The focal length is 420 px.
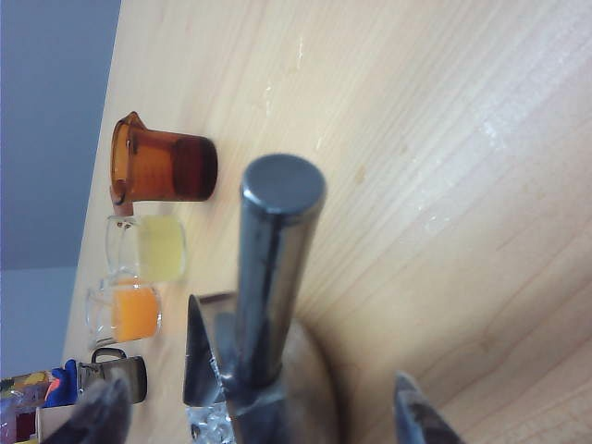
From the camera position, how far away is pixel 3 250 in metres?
2.30

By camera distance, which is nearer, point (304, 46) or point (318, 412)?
point (318, 412)

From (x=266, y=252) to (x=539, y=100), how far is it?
91 millimetres

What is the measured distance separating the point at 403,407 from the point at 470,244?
68 mm

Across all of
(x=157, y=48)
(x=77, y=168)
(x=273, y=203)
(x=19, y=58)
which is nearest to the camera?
(x=273, y=203)

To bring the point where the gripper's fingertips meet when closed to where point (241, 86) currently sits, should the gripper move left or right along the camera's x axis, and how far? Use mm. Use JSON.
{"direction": "left", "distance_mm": 30}

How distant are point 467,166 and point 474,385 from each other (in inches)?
2.83

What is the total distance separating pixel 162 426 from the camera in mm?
418

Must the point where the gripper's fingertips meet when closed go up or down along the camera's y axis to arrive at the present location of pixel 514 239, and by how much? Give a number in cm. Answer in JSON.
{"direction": "up", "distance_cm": 3.2}

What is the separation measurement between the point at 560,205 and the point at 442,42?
0.07m

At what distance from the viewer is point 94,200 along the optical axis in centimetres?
74.0

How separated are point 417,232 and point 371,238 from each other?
0.02 m

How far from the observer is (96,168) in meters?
0.73

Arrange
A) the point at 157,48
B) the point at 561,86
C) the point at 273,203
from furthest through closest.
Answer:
1. the point at 157,48
2. the point at 561,86
3. the point at 273,203

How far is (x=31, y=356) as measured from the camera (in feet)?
7.20

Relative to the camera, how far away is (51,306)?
243.6 cm

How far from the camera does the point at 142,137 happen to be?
0.28m

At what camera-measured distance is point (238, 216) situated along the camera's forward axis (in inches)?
11.10

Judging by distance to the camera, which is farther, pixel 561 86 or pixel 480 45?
pixel 480 45

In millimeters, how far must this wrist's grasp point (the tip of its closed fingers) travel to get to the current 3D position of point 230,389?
64

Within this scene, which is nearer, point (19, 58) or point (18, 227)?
point (19, 58)

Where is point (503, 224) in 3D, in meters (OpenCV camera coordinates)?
(0.062, 0.001, 0.130)

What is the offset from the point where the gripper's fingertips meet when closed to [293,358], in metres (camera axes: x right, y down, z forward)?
(0.006, 0.018, 0.074)

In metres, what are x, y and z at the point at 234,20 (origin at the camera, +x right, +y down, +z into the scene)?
(-0.045, -0.136, 0.286)

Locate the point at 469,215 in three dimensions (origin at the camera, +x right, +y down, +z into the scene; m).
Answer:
(0.056, -0.002, 0.140)

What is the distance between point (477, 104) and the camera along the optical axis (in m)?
0.14

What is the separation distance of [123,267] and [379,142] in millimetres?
270
